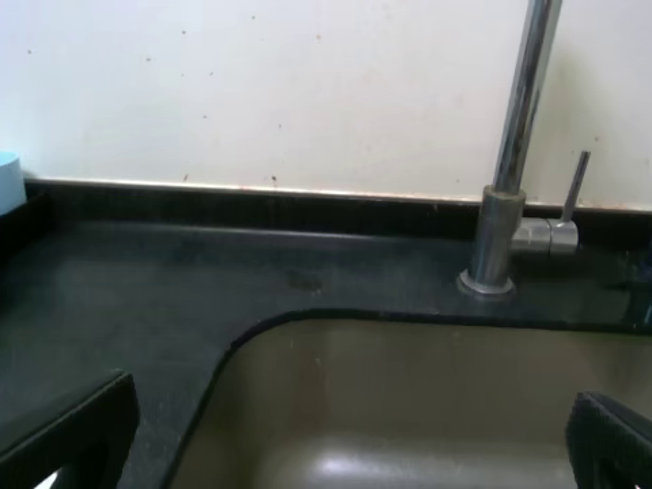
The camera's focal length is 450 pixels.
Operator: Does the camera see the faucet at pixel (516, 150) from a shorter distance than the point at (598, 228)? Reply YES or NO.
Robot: YES
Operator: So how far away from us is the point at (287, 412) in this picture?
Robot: 34.7cm
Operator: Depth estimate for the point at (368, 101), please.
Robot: 44.4cm
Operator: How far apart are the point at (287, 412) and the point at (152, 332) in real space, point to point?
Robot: 12.0cm
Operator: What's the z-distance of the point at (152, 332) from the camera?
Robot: 34.6cm
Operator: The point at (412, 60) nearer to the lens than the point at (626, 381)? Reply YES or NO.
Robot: NO
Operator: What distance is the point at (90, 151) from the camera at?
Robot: 49.4cm
